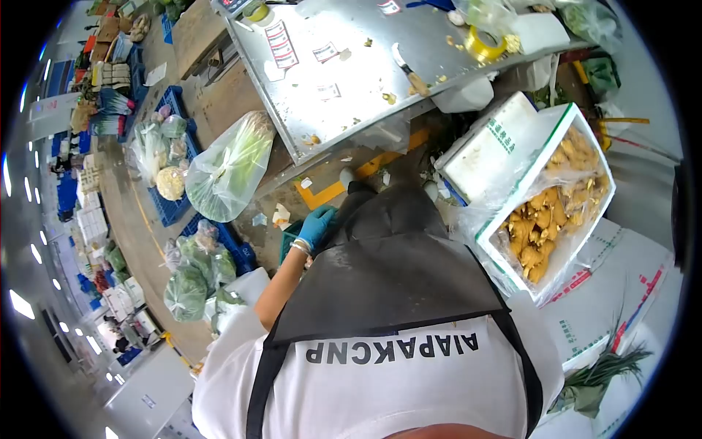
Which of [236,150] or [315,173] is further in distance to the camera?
[315,173]

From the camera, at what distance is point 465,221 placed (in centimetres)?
55.8

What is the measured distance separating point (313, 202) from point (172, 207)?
1.52 metres

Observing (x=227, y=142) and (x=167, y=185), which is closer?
(x=227, y=142)

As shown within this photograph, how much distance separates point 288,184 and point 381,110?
109.2cm

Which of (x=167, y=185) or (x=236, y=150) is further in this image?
(x=167, y=185)

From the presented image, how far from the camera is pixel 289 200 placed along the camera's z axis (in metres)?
1.54

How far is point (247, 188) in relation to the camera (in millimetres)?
836

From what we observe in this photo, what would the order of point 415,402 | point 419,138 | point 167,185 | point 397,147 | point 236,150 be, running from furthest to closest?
1. point 167,185
2. point 419,138
3. point 397,147
4. point 236,150
5. point 415,402

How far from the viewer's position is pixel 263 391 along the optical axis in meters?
0.14

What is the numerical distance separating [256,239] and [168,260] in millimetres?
1033

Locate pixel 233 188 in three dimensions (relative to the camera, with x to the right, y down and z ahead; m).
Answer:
(-0.440, -0.113, 0.795)

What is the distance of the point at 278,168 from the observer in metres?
0.97

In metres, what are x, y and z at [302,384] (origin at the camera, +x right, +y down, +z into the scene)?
(-0.036, 0.138, 0.147)

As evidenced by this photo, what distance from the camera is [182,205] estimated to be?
1773mm

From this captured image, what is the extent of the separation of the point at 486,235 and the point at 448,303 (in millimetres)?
381

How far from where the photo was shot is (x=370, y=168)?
4.526ft

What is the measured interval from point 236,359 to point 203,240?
5.616 ft

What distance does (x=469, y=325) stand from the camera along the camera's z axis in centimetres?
19.6

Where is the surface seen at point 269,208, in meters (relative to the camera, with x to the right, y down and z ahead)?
(-0.580, -0.064, 1.637)

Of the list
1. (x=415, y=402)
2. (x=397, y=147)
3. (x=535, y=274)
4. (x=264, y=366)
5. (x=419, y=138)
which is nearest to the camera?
(x=415, y=402)

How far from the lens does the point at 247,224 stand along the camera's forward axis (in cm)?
173.7

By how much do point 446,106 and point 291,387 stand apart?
988mm
